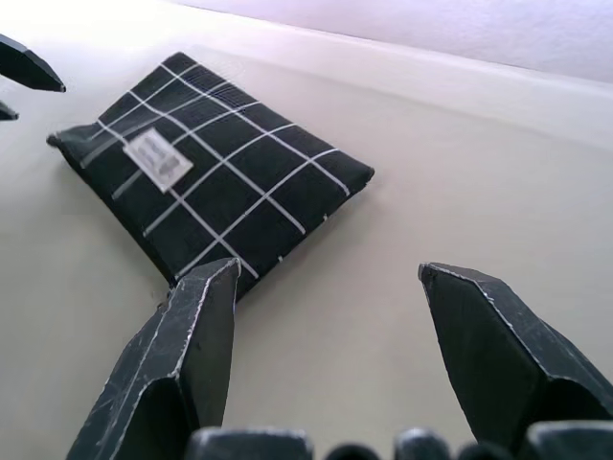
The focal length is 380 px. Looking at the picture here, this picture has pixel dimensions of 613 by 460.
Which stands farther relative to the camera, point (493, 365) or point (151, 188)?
point (151, 188)

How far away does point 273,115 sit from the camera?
0.837 ft

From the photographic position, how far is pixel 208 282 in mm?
76

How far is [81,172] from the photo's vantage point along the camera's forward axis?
0.266 metres

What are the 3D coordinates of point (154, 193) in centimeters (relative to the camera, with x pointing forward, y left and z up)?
(23.4, 9.1, 2.3)

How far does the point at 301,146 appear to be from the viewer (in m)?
0.230

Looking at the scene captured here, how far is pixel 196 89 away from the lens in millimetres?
289

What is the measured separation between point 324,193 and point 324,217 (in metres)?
0.014

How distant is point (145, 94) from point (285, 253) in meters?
0.195

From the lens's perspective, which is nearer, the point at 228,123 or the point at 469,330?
the point at 469,330

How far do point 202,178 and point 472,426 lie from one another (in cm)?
19.5

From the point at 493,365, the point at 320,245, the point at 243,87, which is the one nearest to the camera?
the point at 493,365

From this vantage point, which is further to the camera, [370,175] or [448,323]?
[370,175]

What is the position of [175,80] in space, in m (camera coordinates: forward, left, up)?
(0.300, 0.101, 0.119)

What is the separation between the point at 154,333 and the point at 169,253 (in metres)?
0.156

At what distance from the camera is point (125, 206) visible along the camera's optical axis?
23.7 centimetres

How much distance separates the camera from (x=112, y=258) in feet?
0.764

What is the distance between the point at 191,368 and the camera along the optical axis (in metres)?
0.061

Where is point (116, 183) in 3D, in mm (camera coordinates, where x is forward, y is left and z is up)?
(247, 122, 30)

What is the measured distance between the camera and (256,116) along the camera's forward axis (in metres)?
0.255

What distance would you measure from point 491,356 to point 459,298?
0.60 inches

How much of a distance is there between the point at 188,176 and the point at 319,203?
8.6 centimetres

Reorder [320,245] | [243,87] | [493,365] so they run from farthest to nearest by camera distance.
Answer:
1. [243,87]
2. [320,245]
3. [493,365]
